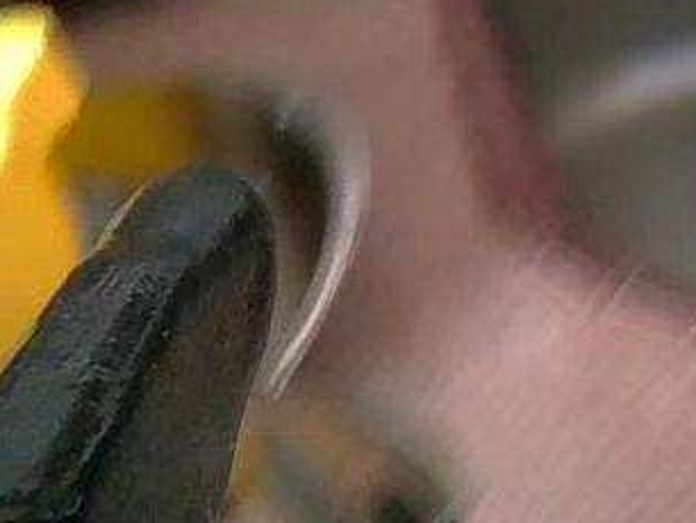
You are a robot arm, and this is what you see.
> Say the depth of pixel x=649, y=82. Report lengths in centimeters.
about 44.9 centimetres
> Depth-wise, pixel x=253, y=205 or pixel x=137, y=485: which comes first?
pixel x=137, y=485
> Tell me which of pixel x=301, y=28 and pixel x=287, y=142 is more distant from the lens.
pixel x=301, y=28
> Nearer to camera: pixel x=169, y=214, or pixel x=410, y=69?
pixel x=169, y=214
> How much is the distance from pixel x=169, y=214 to pixel x=301, y=28? Report lengths in centimeters.
about 21.9 centimetres
> Not the pixel distance, the real one: how far is pixel x=287, y=142 from pixel x=649, y=82? Report lengths in centimeters.
about 31.6 centimetres
